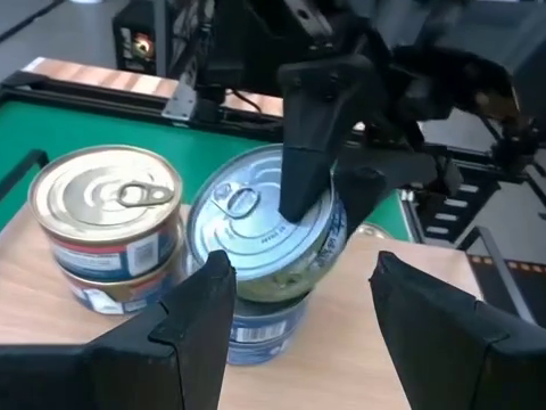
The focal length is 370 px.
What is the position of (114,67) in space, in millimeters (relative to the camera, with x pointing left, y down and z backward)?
(1137, -981, -2617)

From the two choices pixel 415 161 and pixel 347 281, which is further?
pixel 347 281

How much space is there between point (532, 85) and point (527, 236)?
2664 millimetres

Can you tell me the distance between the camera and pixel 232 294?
9.6 cm

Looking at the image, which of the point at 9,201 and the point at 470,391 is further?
the point at 9,201

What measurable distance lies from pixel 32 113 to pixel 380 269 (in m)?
0.756

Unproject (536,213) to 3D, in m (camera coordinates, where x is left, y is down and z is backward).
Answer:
(-1.831, 0.060, -2.559)

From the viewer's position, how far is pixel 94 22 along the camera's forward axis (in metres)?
3.144

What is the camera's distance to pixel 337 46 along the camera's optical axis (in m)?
0.179

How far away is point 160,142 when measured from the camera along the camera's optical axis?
664 millimetres

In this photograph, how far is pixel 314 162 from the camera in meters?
0.181

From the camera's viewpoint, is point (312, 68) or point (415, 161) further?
point (415, 161)

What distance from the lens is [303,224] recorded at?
0.181 meters

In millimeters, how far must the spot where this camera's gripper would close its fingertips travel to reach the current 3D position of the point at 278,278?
69

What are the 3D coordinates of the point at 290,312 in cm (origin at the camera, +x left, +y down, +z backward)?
(-1.0, 6.1, -21.0)

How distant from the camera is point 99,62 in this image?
2.629 meters

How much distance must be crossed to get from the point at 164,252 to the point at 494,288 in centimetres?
28.6

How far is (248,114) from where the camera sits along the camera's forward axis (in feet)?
2.405

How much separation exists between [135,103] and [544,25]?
0.698m

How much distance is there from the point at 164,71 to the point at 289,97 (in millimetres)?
2183

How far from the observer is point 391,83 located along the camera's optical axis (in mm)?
195

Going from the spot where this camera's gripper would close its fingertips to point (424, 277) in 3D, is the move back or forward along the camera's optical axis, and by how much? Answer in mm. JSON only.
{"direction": "back", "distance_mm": 23}

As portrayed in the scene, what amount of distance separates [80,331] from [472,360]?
0.251 meters

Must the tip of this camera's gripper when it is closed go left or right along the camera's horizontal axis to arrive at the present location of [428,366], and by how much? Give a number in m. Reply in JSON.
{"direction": "right", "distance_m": 0.023}

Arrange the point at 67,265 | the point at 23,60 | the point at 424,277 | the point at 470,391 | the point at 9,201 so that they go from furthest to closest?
the point at 23,60
the point at 9,201
the point at 67,265
the point at 424,277
the point at 470,391

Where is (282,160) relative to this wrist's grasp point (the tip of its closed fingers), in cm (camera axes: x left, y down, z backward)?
(0.4, -4.3, -8.0)

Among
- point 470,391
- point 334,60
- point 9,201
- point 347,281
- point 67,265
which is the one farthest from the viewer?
point 9,201
